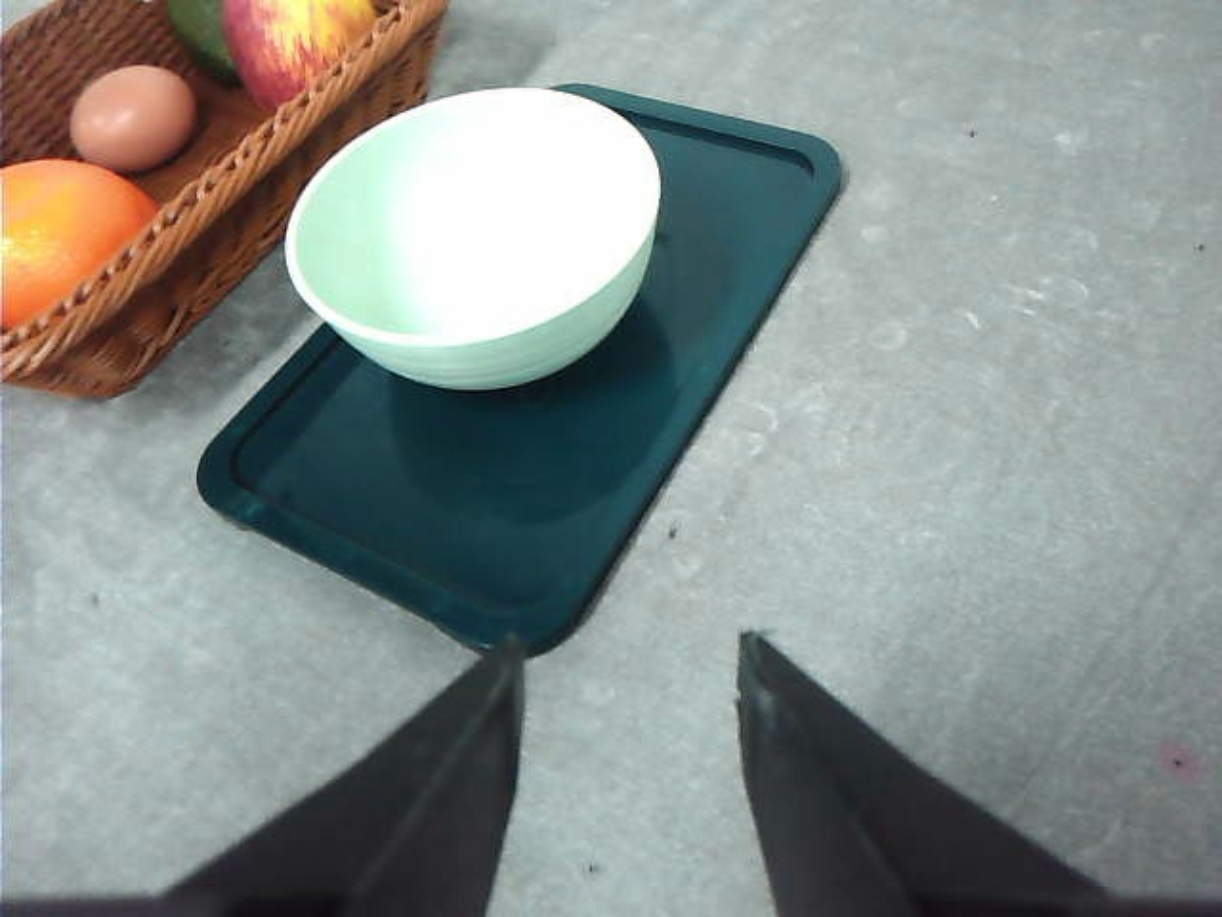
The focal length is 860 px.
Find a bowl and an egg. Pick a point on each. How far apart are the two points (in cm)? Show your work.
Bowl: pixel (468, 243), depth ≈ 35.7 cm
Egg: pixel (134, 115), depth ≈ 40.2 cm
Gap in the image plane ≈ 17.7 cm
Depth gap = 40.2 - 35.7 = 4.5 cm
Total distance = √(gap in the image plane² + depth gap²) = √(17.7² + 4.5²) = 18.3 cm
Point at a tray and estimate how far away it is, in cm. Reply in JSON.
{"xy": [482, 507], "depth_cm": 30.6}
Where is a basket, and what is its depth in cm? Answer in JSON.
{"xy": [226, 195], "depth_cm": 33.2}
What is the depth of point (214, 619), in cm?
29.7
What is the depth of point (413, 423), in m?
0.33
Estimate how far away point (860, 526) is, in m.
0.29
